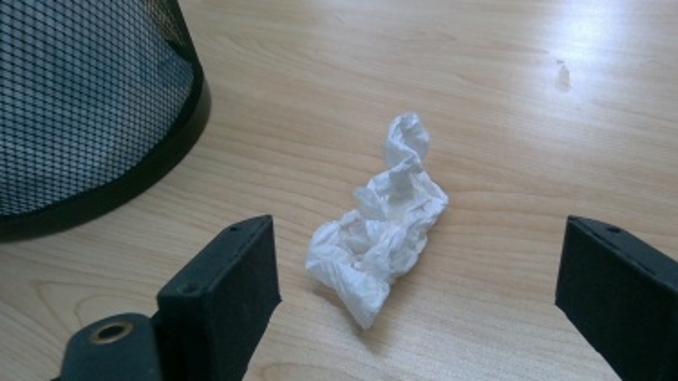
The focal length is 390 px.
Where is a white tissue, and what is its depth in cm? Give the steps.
Pixel: (366, 248)
Edge pixels: (357, 198), (424, 244)
Size in the image = sqrt((424 - 357)**2 + (244 - 198)**2) = 81 px
Real size ~ 3.9 cm
Distance from the camera = focal length * real size / size in the image = 390 * 3.9 / 81 = 18.8 cm
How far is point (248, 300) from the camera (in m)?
0.08
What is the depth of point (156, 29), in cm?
22.7
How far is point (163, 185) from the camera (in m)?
0.23
